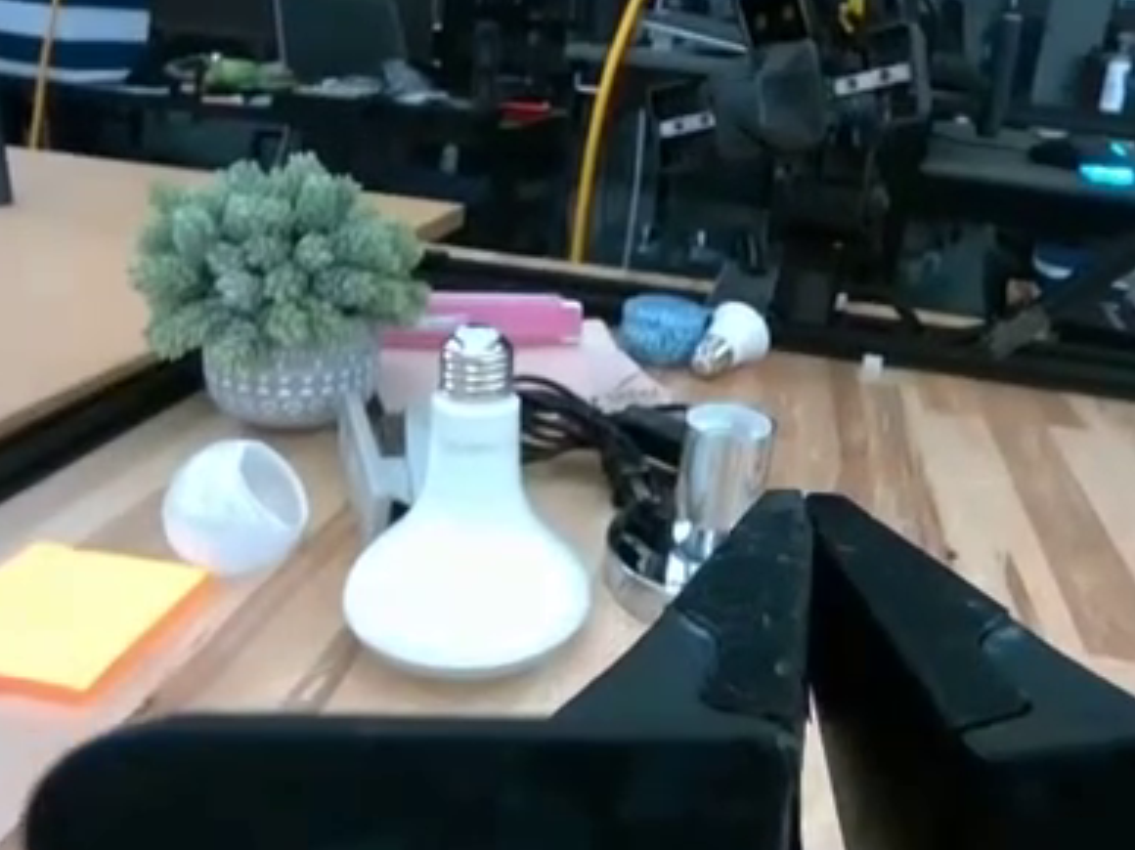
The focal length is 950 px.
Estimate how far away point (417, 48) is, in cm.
321.6
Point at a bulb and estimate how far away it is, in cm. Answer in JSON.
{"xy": [731, 344], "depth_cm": 68.0}
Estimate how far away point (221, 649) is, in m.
0.355
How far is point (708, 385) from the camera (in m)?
0.658
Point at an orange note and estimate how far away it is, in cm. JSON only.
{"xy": [48, 622], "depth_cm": 34.9}
